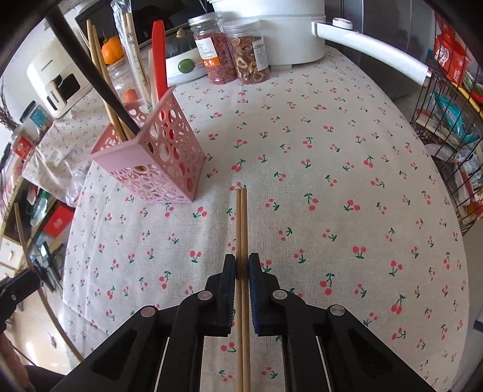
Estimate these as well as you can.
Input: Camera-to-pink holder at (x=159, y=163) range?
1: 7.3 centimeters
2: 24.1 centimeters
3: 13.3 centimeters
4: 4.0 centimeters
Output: 3
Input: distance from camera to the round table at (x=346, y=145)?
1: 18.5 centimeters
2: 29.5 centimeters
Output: 1
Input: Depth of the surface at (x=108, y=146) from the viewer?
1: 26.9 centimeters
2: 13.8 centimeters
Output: 2
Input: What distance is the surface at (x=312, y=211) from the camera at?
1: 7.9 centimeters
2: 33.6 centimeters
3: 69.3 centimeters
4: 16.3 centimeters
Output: 4
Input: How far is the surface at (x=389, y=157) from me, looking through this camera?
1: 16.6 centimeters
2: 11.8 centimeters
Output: 1
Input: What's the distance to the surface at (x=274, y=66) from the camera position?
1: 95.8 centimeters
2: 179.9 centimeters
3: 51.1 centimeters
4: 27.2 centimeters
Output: 4
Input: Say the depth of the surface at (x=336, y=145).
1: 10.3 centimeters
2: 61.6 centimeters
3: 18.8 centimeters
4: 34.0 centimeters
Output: 3
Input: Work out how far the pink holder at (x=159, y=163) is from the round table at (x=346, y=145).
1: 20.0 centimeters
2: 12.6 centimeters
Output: 1
